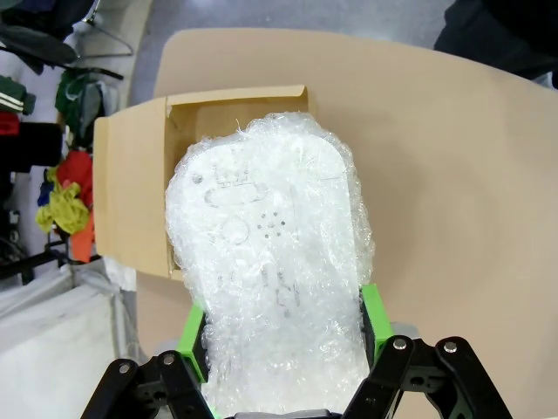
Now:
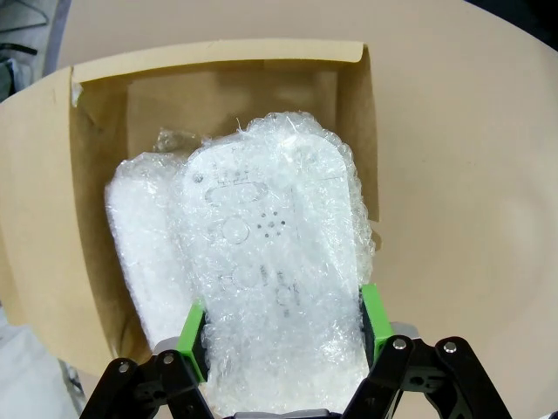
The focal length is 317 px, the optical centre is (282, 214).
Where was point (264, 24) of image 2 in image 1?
[274, 75]
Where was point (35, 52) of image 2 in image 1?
[121, 78]
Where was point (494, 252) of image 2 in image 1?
[441, 227]
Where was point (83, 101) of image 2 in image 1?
[172, 115]
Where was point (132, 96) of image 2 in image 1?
[199, 116]
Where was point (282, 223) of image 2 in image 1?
moved
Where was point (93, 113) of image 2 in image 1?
[177, 122]
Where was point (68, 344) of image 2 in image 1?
[140, 254]
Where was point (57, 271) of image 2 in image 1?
[145, 205]
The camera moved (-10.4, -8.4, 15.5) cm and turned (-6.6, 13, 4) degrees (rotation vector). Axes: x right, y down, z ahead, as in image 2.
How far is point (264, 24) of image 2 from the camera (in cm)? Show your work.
Match in image 1: (274, 75)
Lens distortion: too large to triangulate
Depth by eye ≈ 23.0 cm
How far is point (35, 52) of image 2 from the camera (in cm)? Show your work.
Match in image 1: (121, 78)
Lens distortion: too large to triangulate
Depth by eye ≈ 96.6 cm
